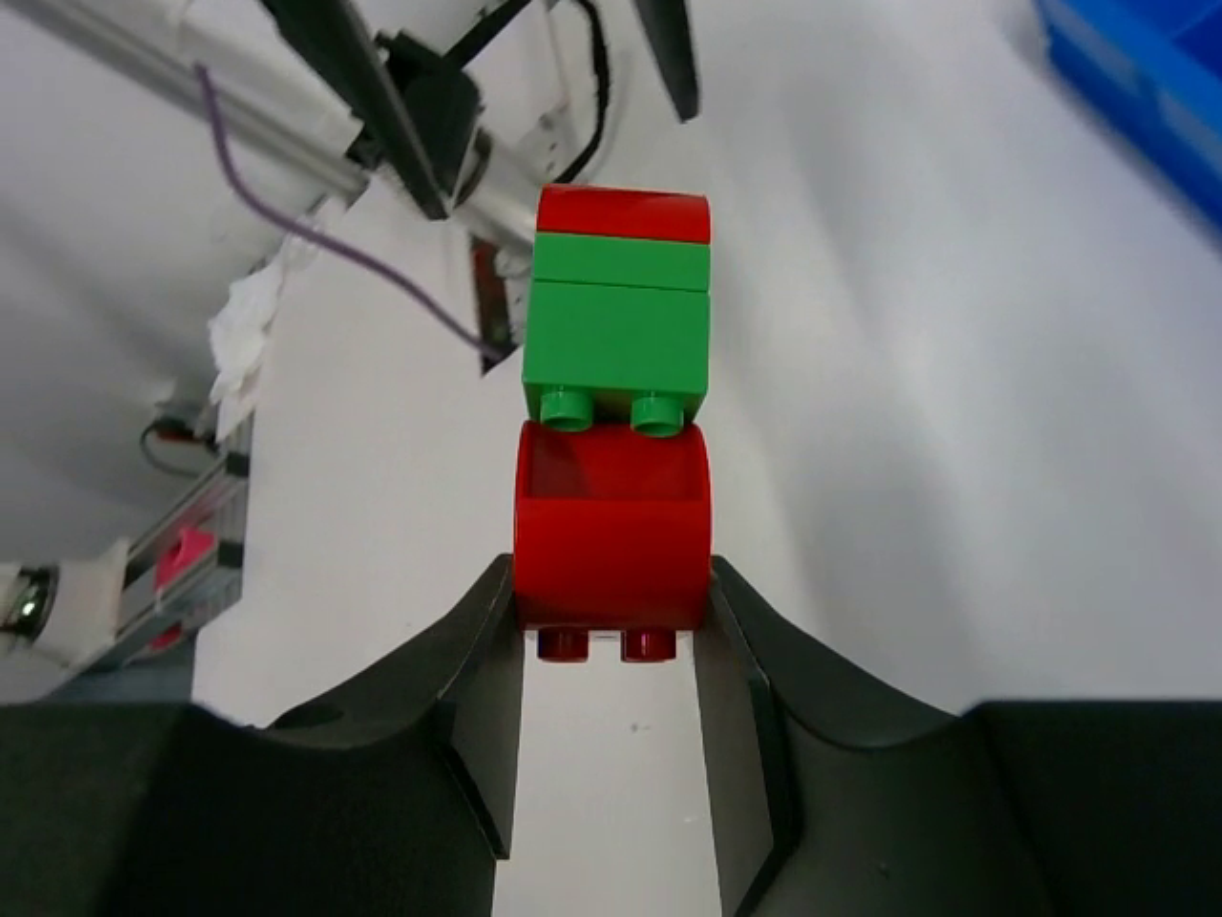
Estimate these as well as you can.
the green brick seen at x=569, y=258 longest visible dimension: 31 mm
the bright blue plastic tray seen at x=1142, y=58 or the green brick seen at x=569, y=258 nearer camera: the green brick
